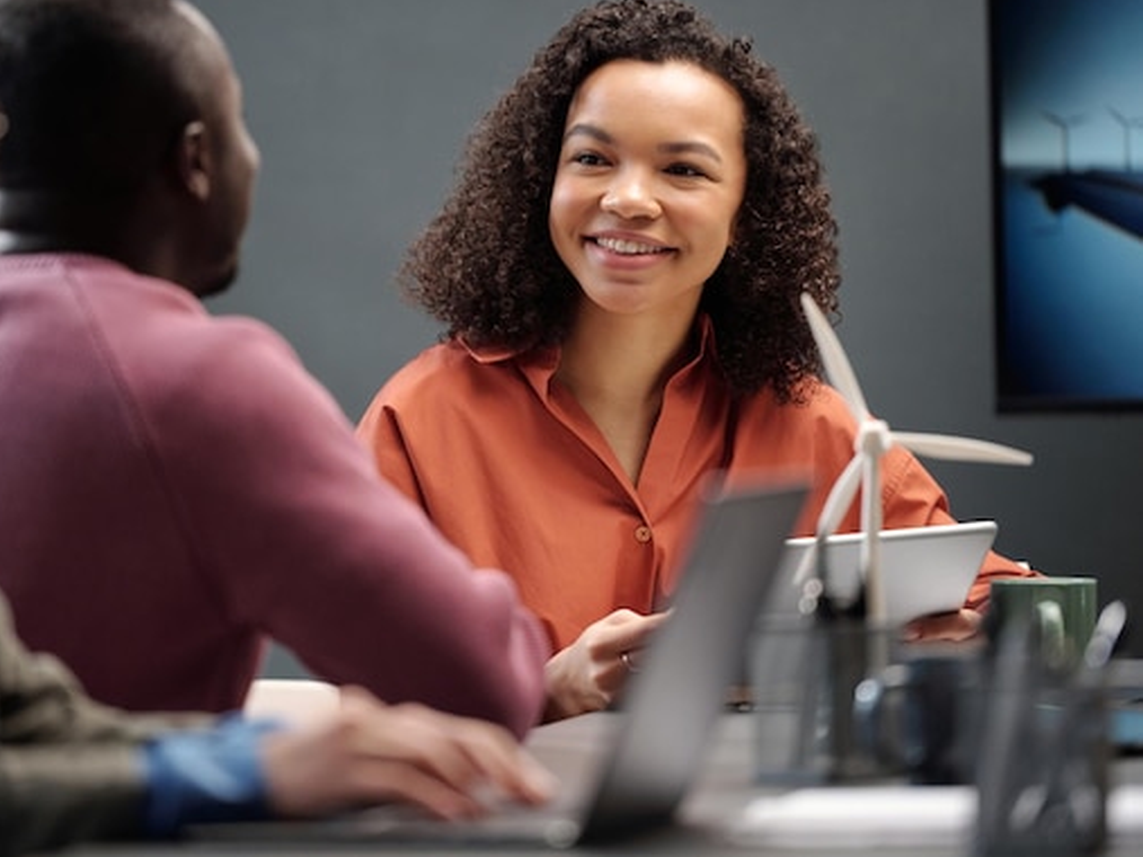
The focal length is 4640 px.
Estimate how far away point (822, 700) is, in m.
2.364
